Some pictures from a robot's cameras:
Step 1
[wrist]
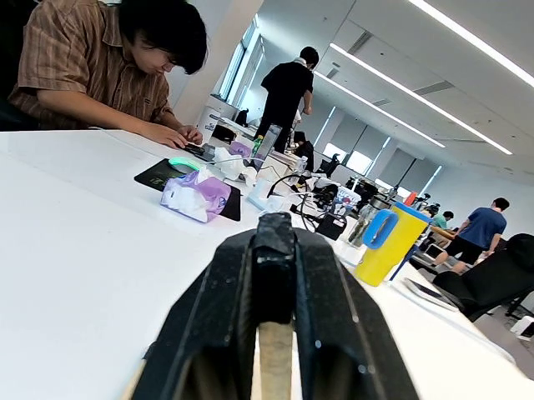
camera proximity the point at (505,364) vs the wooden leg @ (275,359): The wooden leg @ (275,359)
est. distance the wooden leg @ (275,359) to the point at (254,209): 65.3 cm
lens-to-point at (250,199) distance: 77.8 cm
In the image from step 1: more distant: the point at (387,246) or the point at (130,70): The point at (130,70)
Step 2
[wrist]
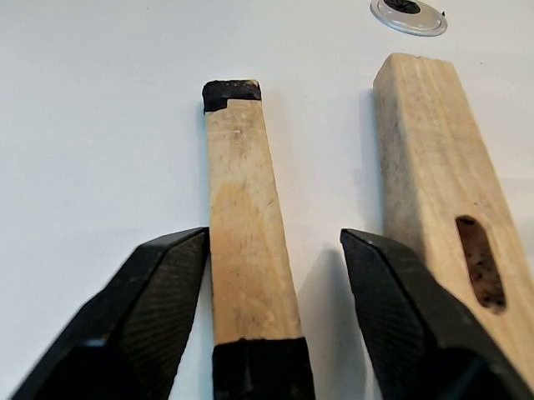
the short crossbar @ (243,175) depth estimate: 10.0 cm
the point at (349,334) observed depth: 9.2 cm
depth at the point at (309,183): 11.9 cm
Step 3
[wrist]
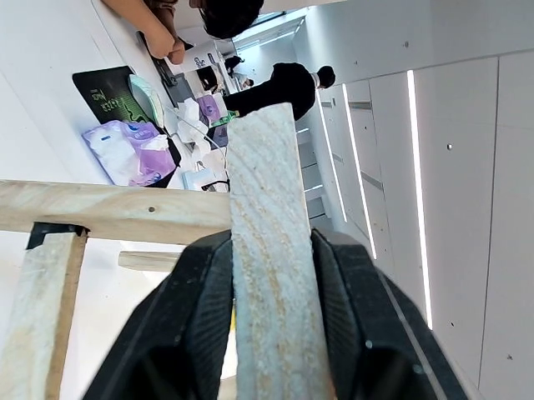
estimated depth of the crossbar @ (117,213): 11.6 cm
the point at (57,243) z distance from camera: 12.0 cm
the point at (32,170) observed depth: 25.5 cm
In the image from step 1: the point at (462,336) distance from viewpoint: 59.9 cm
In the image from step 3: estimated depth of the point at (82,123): 34.7 cm
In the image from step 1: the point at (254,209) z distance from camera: 73.2 cm
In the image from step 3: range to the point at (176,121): 70.7 cm
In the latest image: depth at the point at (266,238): 8.0 cm
